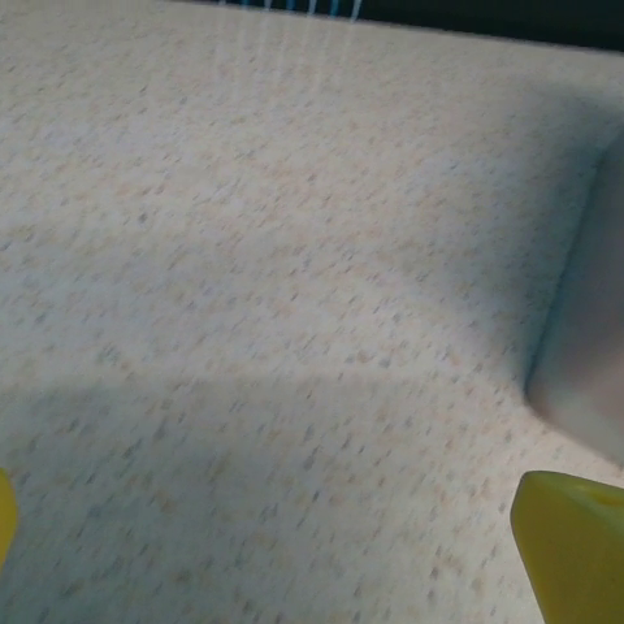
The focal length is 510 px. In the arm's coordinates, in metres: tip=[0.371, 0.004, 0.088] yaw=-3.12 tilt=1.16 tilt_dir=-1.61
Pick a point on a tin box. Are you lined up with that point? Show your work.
Tin box: at (619, 313)
Spot straight below the gripper: (225, 584)
Offset right in the picture ~ 0.120 m
Offset up in the picture ~ 0.072 m
Picture right, in the arm's axes = (cos(yaw), sin(yaw)) = (cos(-3.12), sin(-3.12)) = (-1.000, -0.022)
Picture up, in the arm's axes = (-sin(yaw), cos(yaw)) = (0.022, -1.000)
Move = offset right * picture right + offset up * picture up = 0.120 * (-1.000, -0.022) + 0.072 * (0.022, -1.000) = (-0.118, -0.075) m
Goal = tip + move = (0.371, 0.004) + (-0.118, -0.075) = (0.253, -0.071) m
Distance to move = sqrt((-0.118)**2 + (-0.075)**2) = 0.140 m
Lined up (within 0.02 m)? 0.140 >= 0.02, so no
